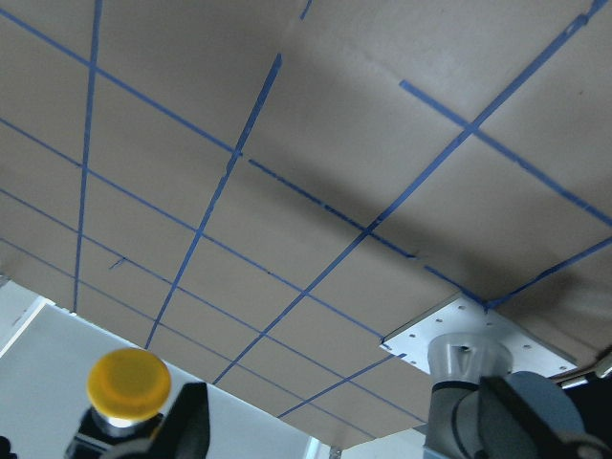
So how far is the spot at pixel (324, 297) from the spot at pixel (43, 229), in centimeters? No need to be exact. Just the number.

67

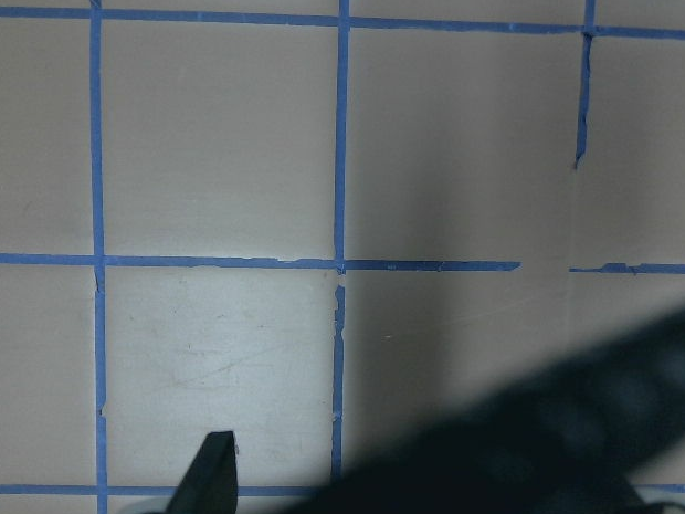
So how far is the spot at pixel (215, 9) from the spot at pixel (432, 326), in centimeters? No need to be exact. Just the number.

37

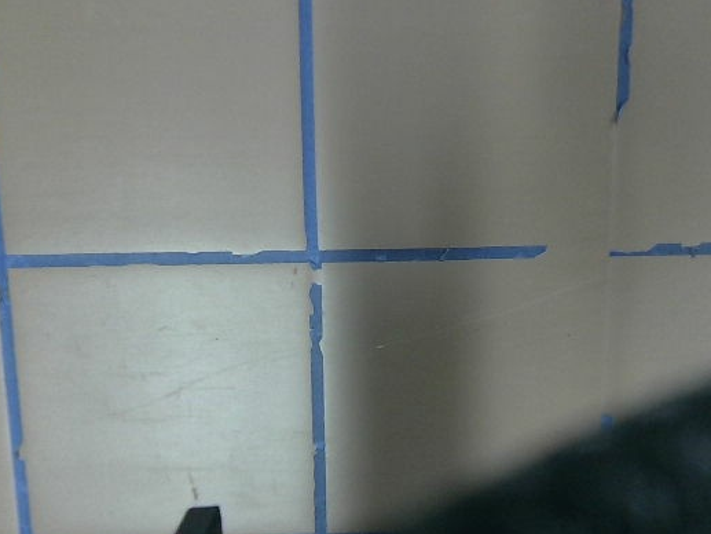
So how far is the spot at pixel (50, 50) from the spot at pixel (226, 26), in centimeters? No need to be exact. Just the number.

13

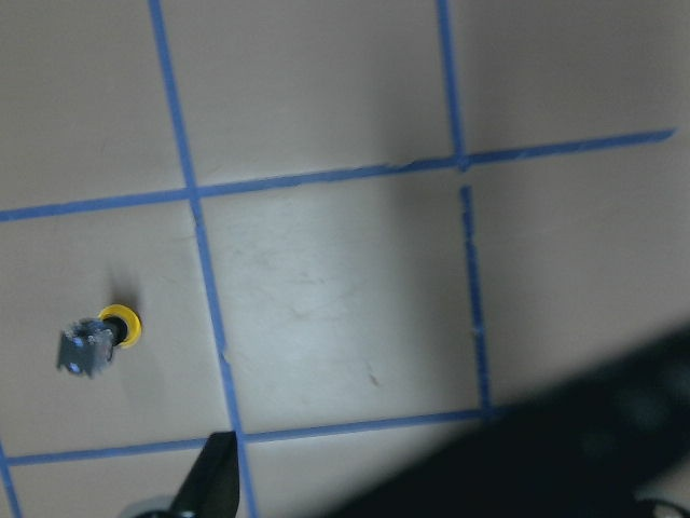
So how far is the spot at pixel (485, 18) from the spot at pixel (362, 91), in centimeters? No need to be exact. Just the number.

12

